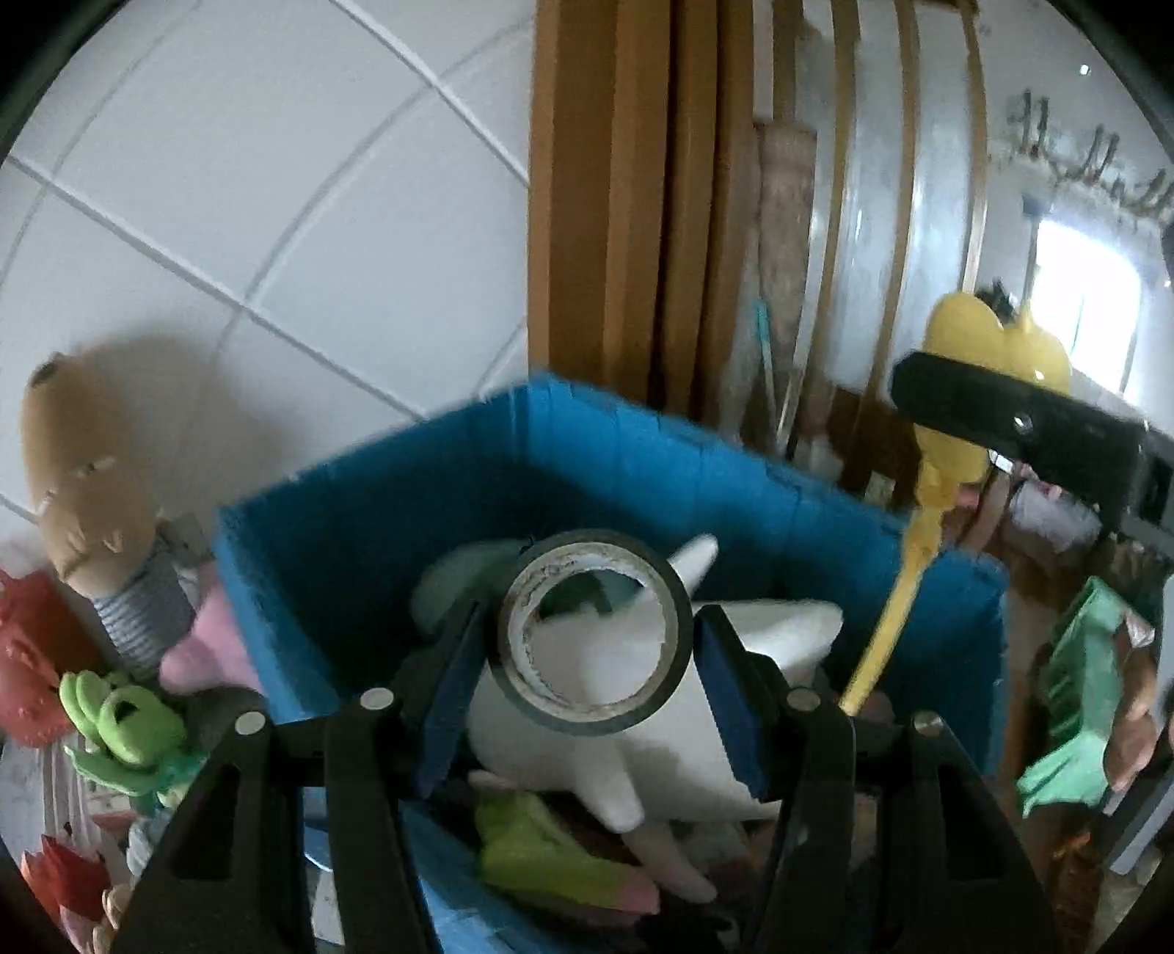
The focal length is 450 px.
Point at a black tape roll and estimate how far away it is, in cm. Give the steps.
Pixel: (560, 558)
Opposite edges: (503, 600), (686, 667)
Apparent span = √((686 - 503)² + (667 - 600)²) = 195 px
True span ≈ 5.2 cm
Depth = focal length · true span / apparent span = 450 · 5.2 / 195 = 12.0 cm
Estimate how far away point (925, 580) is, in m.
0.301
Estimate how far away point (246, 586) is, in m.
0.227
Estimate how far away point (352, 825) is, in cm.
4.6
